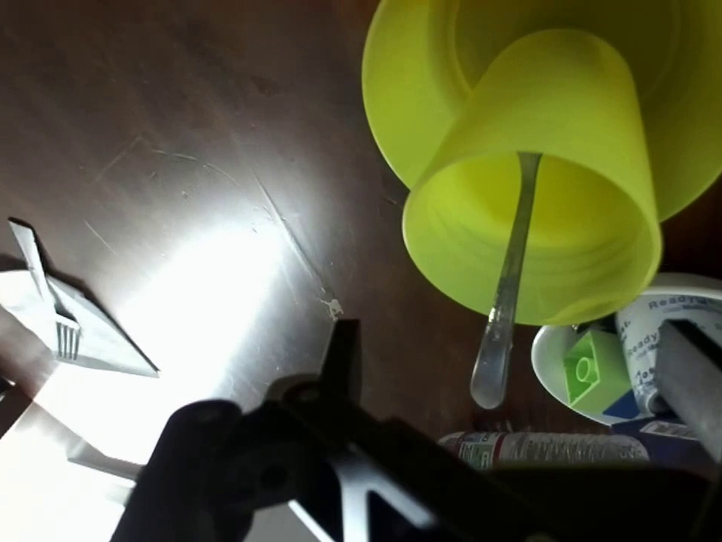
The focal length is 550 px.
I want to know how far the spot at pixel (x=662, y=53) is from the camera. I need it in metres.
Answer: About 0.194 m from the camera.
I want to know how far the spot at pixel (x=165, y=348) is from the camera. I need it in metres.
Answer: About 0.566 m from the camera.
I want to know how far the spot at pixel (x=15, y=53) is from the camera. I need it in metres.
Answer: About 0.311 m from the camera.
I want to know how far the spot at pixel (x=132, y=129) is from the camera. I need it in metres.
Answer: About 0.327 m from the camera.
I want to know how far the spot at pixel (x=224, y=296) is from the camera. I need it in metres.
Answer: About 0.445 m from the camera.
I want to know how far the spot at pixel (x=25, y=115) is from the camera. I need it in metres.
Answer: About 0.350 m from the camera.
